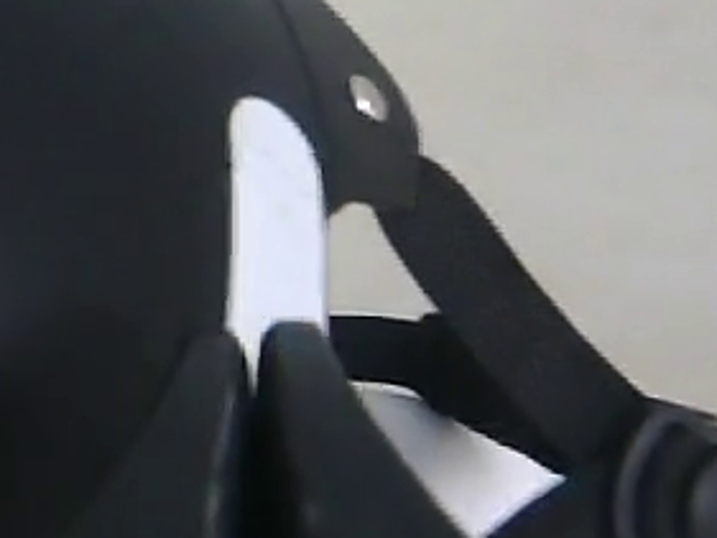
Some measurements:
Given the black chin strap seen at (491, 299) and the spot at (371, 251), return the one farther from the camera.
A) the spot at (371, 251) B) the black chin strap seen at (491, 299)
A
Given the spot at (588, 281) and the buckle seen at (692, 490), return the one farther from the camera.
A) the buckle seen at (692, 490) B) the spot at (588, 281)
B
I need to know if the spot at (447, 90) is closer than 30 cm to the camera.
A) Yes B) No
B
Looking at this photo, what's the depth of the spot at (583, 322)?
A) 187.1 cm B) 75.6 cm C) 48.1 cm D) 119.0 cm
C
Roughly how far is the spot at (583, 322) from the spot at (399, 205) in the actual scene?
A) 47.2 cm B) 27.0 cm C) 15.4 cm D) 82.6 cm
B
